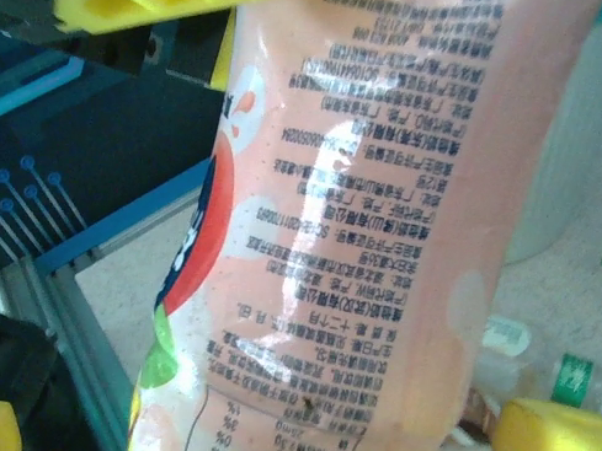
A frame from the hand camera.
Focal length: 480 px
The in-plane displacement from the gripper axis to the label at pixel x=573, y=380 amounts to 236 mm to the right and 170 mm down.
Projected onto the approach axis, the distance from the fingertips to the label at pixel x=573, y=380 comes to 203 mm.
